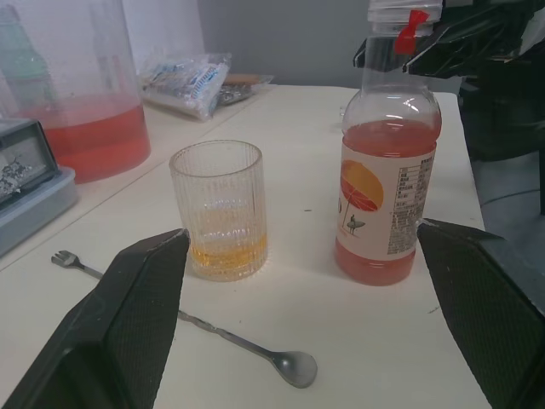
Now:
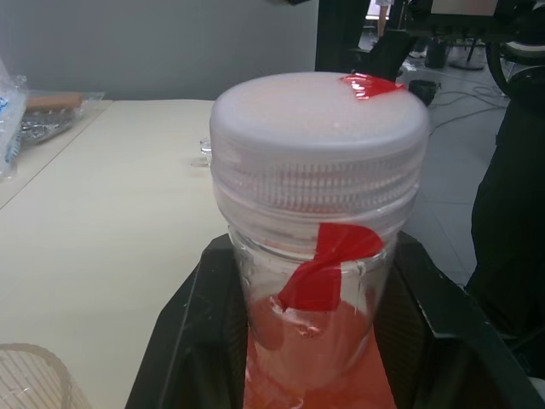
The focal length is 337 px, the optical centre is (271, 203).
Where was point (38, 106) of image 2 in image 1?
[229, 81]
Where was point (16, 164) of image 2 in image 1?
[213, 114]
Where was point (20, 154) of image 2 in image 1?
[216, 109]
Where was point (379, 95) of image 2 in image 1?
out of view
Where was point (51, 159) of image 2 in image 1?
[234, 114]
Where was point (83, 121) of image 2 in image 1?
[255, 95]
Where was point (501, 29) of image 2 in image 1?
moved
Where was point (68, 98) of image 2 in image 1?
[249, 77]
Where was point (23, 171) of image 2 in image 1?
[217, 118]
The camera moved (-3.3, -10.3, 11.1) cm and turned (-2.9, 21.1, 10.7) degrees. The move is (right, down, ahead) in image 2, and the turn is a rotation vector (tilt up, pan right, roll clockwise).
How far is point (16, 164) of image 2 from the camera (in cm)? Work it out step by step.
Same point in image 1: (213, 114)
Lens distortion: small
With the camera's turn undone = (213, 114) rotated by (2.9, -21.1, -10.7) degrees = (47, 107)
Disparity in y = 107 - 164 = -57 px
Pixels from centre = 107 - 203 = -96 px
Depth = (focal length * move down - pixels from centre * move ahead) / disparity = (337 * (-10.3) - (-96) * 11.1) / (-57) = (-3471.1 - (-1065.6)) / (-57) = -2405.5 / (-57) = 42.2 cm
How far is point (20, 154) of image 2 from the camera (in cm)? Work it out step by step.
Same point in image 1: (216, 109)
Lens distortion: small
With the camera's turn undone = (216, 109) rotated by (2.9, -21.1, -10.7) degrees = (49, 101)
Disparity in y = 101 - 154 = -53 px
Pixels from centre = 101 - 203 = -102 px
Depth = (focal length * move down - pixels from centre * move ahead) / disparity = (337 * (-10.3) - (-102) * 11.1) / (-53) = (-3471.1 - (-1132.2)) / (-53) = -2338.9 / (-53) = 44.1 cm
